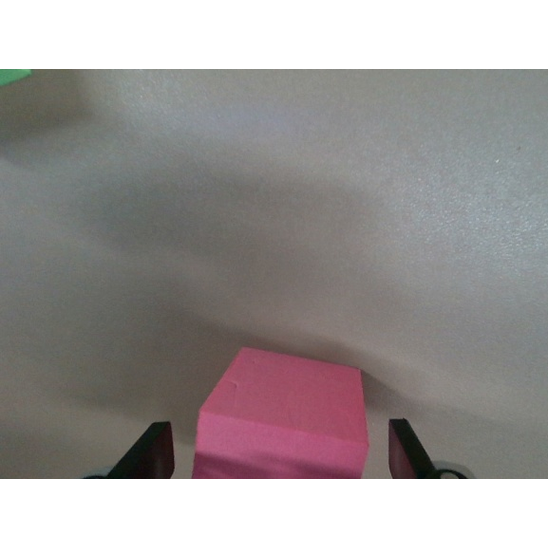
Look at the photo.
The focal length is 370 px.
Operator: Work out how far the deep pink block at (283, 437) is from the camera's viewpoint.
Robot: ~0.120 m
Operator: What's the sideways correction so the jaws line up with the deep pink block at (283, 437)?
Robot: 0.003 m to the right
